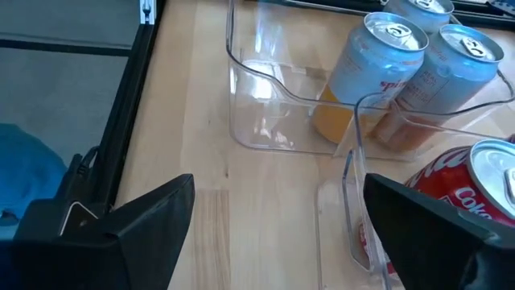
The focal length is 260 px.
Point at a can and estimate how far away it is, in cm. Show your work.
Pixel: (381, 56)
Opposite edges: (340, 56), (390, 98)
Size in the image = sqrt((390 - 340)**2 + (98 - 56)**2) = 65 px
True size ~ 5.7 cm
Distance = focal length * true size / size in the image = 260 * 5.7 / 65 = 22.8 cm
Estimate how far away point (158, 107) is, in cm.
30.0
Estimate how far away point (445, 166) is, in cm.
16.1
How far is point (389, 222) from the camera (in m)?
0.09
